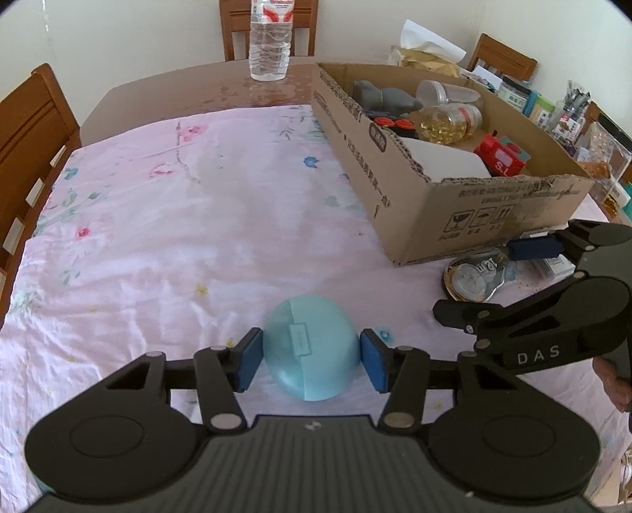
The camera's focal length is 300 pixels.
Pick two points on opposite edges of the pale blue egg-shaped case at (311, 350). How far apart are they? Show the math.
Real span ≈ 5.5 cm
Edges: (311, 294), (311, 401)
Span in the image = 401 - 294 = 107 px
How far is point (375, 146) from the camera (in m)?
0.19
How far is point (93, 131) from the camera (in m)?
0.31
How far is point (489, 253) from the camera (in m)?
0.20
